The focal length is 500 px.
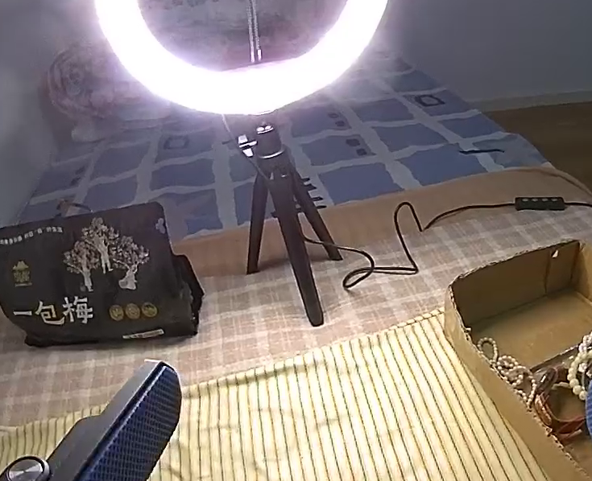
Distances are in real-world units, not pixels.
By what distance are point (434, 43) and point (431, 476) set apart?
1.687 meters

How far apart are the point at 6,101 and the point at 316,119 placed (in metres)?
0.703

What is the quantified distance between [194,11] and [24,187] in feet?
2.578

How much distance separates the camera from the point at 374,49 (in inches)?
63.19

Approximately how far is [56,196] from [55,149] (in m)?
0.293

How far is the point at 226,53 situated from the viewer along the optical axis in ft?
1.352

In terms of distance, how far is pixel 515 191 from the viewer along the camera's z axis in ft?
2.201

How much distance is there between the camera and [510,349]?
41.7cm

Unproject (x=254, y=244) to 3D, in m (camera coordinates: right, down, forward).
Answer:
(-0.049, 0.004, 0.574)

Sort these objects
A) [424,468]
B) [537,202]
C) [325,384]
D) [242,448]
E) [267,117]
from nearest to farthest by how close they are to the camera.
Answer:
[424,468]
[242,448]
[325,384]
[267,117]
[537,202]

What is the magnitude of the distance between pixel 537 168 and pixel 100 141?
0.990 metres

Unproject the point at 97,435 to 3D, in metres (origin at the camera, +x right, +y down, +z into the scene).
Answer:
(-0.041, 0.038, 0.089)

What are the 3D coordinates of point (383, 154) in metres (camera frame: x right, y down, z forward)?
(0.155, -0.153, 0.867)

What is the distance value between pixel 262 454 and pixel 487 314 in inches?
9.85

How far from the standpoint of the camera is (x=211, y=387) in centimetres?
44.8

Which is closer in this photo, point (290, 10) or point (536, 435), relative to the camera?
point (536, 435)

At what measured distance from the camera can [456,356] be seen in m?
0.434

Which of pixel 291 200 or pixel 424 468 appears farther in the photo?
pixel 291 200

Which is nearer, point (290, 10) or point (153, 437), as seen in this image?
point (153, 437)

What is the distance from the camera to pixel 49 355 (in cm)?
51.4

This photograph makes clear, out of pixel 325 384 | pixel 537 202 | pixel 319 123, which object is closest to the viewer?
pixel 325 384

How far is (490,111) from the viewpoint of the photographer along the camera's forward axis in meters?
1.862

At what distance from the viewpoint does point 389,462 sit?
1.166ft
